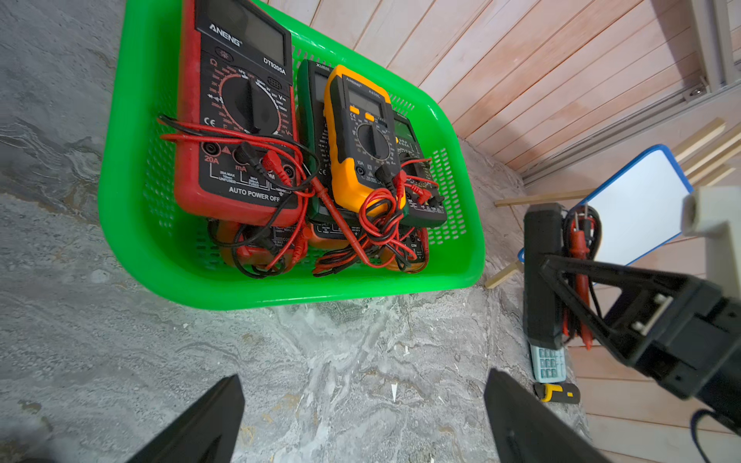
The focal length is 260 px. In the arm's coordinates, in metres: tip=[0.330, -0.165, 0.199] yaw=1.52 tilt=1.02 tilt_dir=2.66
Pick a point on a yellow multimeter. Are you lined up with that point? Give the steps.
Yellow multimeter: at (359, 111)
Going straight down, the gripper lands at: (249, 370)
Gap right in the image ≈ 0.033 m
Gap up in the image ≈ 0.201 m
Image right, in the arm's axes = (cos(yaw), sin(yaw)) = (cos(1.52), sin(1.52)) = (0.051, 0.999)
Image up, in the arm's axes = (-sin(yaw), cos(yaw)) = (-0.999, 0.051)
Move = gap right × image right + gap up × image up = 0.033 × (0.051, 0.999) + 0.201 × (-0.999, 0.051) = (-0.199, 0.043) m
Target = tip + move = (0.330, -0.165) + (-0.199, 0.043) = (0.131, -0.122) m
Length of the move = √((-0.199)² + 0.043²) = 0.204 m
Lined up (within 0.02 m)? 0.204 ≥ 0.02, so no
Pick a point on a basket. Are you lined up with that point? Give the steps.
Basket: at (168, 256)
Going straight down, the gripper lands at: (249, 370)
Gap right in the image ≈ -0.076 m
Gap up in the image ≈ 0.063 m
Image right, in the arm's axes = (cos(yaw), sin(yaw)) = (cos(1.52), sin(1.52)) = (0.051, 0.999)
Image up, in the arm's axes = (-sin(yaw), cos(yaw)) = (-0.999, 0.051)
Move = gap right × image right + gap up × image up = -0.076 × (0.051, 0.999) + 0.063 × (-0.999, 0.051) = (-0.067, -0.073) m
Target = tip + move = (0.330, -0.165) + (-0.067, -0.073) = (0.263, -0.238) m
Length of the move = √((-0.067)² + (-0.073)²) = 0.099 m
Lined up (within 0.02 m)? 0.099 ≥ 0.02, so no
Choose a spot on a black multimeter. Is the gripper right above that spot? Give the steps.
Black multimeter: at (428, 214)
Going straight down, the gripper lands at: (249, 370)
Gap right in the image ≈ 0.147 m
Gap up in the image ≈ 0.150 m
Image right, in the arm's axes = (cos(yaw), sin(yaw)) = (cos(1.52), sin(1.52)) = (0.051, 0.999)
Image up, in the arm's axes = (-sin(yaw), cos(yaw)) = (-0.999, 0.051)
Move = gap right × image right + gap up × image up = 0.147 × (0.051, 0.999) + 0.150 × (-0.999, 0.051) = (-0.142, 0.155) m
Target = tip + move = (0.330, -0.165) + (-0.142, 0.155) = (0.188, -0.010) m
Length of the move = √((-0.142)² + 0.155²) = 0.210 m
Lined up (within 0.02 m)? 0.210 ≥ 0.02, so no
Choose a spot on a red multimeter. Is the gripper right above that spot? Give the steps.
Red multimeter: at (235, 92)
Going straight down, the gripper lands at: (249, 370)
Gap right in the image ≈ -0.064 m
Gap up in the image ≈ 0.174 m
Image right, in the arm's axes = (cos(yaw), sin(yaw)) = (cos(1.52), sin(1.52)) = (0.051, 0.999)
Image up, in the arm's axes = (-sin(yaw), cos(yaw)) = (-0.999, 0.051)
Move = gap right × image right + gap up × image up = -0.064 × (0.051, 0.999) + 0.174 × (-0.999, 0.051) = (-0.177, -0.055) m
Target = tip + move = (0.330, -0.165) + (-0.177, -0.055) = (0.153, -0.220) m
Length of the move = √((-0.177)² + (-0.055)²) = 0.185 m
Lined up (within 0.02 m)? 0.185 ≥ 0.02, so no
